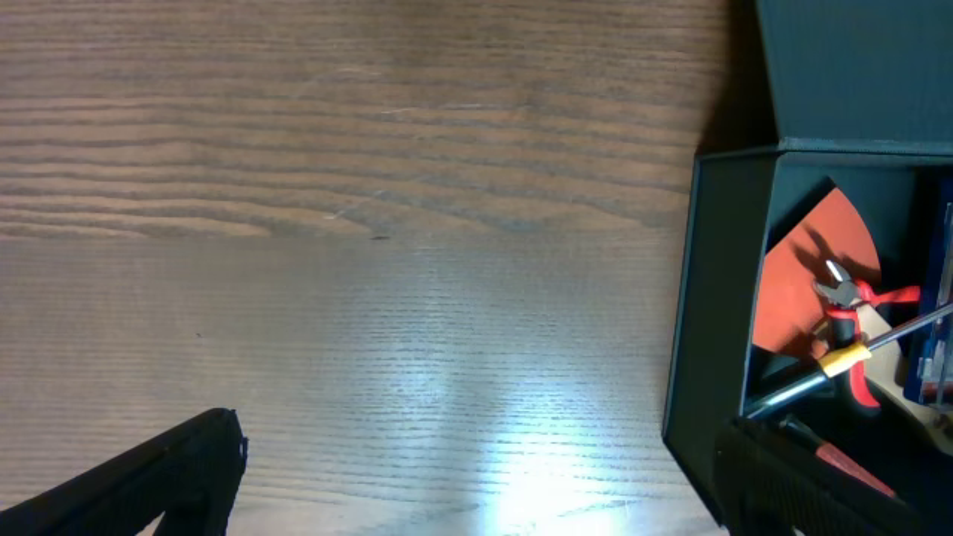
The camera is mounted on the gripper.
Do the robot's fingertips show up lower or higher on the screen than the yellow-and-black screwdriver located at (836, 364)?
lower

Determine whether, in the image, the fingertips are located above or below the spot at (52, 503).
above

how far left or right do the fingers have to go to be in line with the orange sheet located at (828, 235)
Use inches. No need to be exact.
right 8

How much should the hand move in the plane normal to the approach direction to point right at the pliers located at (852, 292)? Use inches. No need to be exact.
right 8, then down 2

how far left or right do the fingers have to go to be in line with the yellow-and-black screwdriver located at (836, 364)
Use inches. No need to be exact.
right 8

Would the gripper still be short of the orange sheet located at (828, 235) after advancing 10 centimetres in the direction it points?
yes

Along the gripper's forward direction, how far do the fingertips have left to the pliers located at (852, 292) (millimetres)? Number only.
153

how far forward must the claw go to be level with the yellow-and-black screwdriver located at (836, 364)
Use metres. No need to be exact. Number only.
0.14

